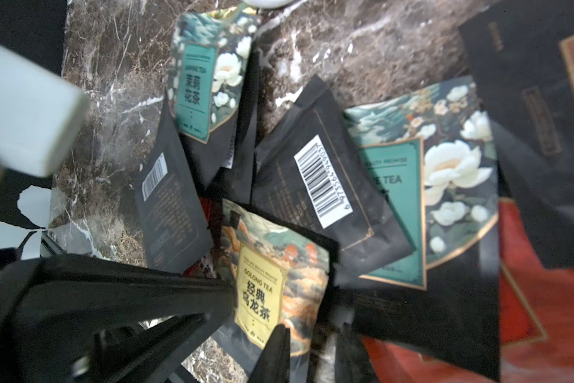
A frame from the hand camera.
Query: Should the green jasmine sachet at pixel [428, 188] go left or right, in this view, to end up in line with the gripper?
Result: left
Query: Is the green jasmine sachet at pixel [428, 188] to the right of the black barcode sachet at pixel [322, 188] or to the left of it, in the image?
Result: right
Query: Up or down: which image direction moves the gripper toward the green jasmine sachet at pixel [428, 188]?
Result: up
